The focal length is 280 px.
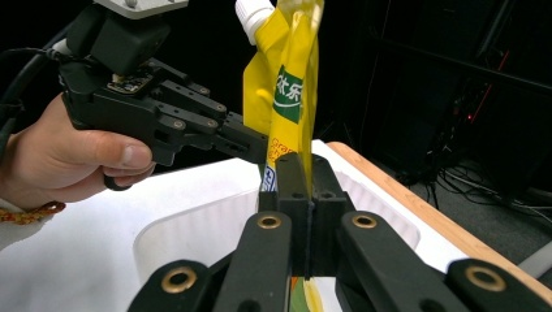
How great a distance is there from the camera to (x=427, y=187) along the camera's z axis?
160.2 centimetres

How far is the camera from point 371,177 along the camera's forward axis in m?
0.530

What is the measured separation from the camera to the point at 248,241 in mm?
62

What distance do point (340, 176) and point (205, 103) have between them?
7.80 inches

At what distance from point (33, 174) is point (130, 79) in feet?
0.293

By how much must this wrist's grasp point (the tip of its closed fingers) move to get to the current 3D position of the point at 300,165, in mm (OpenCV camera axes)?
(0, -3, -12)

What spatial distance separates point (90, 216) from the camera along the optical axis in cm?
36.3

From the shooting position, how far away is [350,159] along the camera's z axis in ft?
1.886

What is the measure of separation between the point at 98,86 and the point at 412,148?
5.372ft

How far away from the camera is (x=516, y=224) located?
4.753 feet

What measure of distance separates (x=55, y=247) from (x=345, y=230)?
37.9cm

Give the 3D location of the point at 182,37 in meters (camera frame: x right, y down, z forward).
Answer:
(-0.238, -0.306, 0.726)

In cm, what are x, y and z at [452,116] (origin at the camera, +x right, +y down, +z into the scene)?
(99.1, -22.1, 157.6)

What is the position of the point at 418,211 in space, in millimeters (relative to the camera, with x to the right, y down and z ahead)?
(233, 91, 459)

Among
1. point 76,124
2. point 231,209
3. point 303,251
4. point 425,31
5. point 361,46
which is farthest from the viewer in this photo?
point 425,31

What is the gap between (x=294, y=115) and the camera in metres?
0.117

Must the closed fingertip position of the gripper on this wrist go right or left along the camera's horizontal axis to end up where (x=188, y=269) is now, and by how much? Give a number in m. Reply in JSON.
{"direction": "left", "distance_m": 0.026}

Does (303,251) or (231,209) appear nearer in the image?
(303,251)

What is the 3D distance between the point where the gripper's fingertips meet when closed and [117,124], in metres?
0.122

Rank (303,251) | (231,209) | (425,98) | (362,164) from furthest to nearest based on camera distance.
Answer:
(425,98), (362,164), (231,209), (303,251)

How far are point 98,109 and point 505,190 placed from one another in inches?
74.54

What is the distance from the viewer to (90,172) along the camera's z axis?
0.195 meters

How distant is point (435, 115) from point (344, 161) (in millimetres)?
1122

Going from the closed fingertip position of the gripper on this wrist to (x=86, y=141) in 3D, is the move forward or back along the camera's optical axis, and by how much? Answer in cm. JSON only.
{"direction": "forward", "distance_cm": 5.4}

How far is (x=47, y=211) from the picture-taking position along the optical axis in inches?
8.42

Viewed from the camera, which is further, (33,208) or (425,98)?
(425,98)

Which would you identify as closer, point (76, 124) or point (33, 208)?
point (76, 124)
